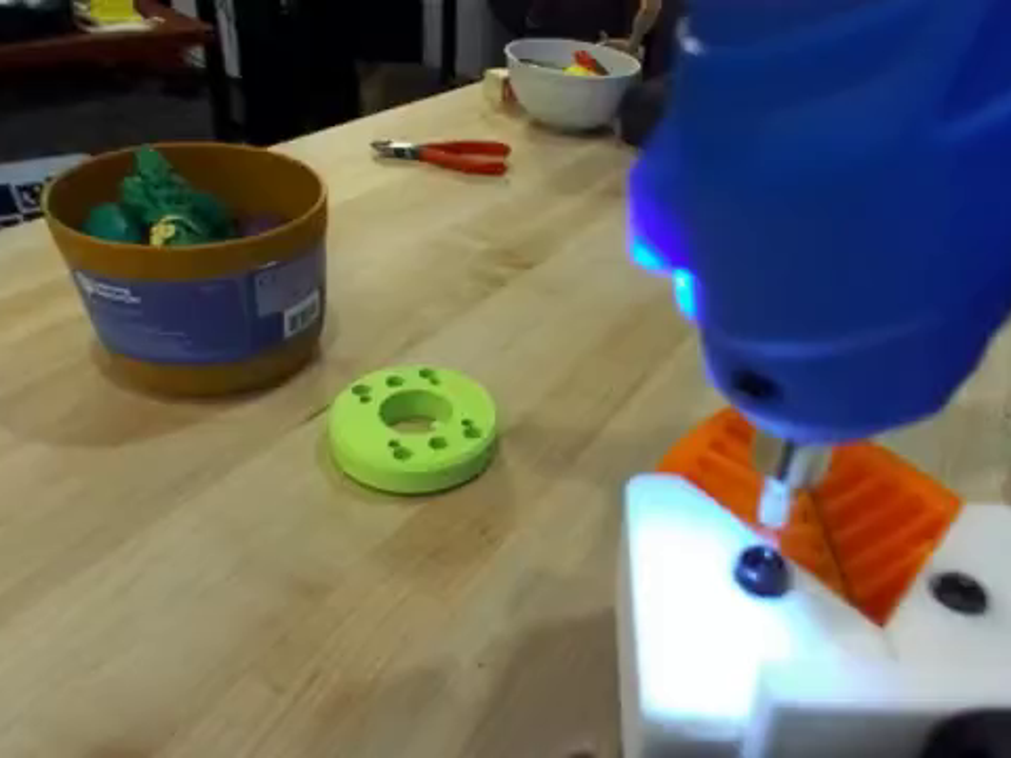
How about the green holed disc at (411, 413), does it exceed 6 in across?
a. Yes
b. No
b

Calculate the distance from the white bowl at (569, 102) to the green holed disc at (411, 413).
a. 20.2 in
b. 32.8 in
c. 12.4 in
a

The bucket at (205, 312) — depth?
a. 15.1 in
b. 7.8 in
a

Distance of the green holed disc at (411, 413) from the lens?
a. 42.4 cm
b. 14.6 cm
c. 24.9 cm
a

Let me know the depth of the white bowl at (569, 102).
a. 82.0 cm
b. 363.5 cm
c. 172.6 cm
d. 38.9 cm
a

